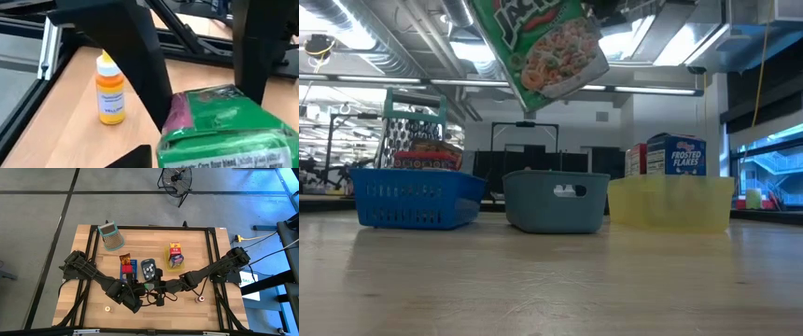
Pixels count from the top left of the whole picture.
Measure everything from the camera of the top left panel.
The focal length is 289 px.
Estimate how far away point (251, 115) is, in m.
0.096
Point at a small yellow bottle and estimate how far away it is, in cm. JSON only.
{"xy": [111, 89], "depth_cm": 35.3}
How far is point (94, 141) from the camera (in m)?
0.372
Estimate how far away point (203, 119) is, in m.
0.095
